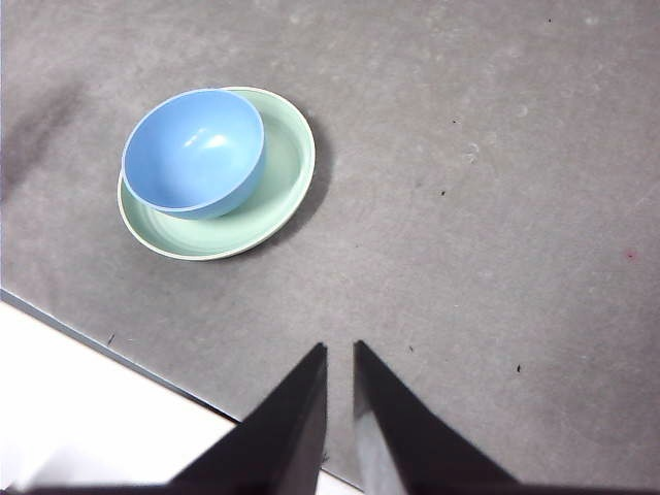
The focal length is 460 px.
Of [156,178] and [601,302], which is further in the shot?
[156,178]

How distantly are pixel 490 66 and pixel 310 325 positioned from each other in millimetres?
324

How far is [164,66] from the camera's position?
55.9 centimetres

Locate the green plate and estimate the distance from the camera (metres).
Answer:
(285, 174), 0.454 metres

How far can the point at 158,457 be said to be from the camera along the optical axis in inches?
14.57

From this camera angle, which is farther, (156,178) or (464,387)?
(156,178)

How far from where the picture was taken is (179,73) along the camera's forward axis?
550 mm

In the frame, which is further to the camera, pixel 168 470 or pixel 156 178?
pixel 156 178

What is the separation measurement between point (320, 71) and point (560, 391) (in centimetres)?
39.3

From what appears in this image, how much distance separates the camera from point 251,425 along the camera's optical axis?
0.268 ft

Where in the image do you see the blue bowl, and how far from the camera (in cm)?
(194,153), 47.1 cm

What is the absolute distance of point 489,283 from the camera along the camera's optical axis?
1.275 ft

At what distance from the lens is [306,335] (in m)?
0.393

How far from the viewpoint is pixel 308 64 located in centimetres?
52.5

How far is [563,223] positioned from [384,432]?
1.228 feet

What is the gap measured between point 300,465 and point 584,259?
368 millimetres

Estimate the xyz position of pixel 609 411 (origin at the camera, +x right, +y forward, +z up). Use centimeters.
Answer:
(19.5, 33.6, -12.0)

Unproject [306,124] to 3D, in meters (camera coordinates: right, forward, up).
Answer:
(-0.031, 0.450, 0.118)

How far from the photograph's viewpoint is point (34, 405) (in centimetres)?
40.4
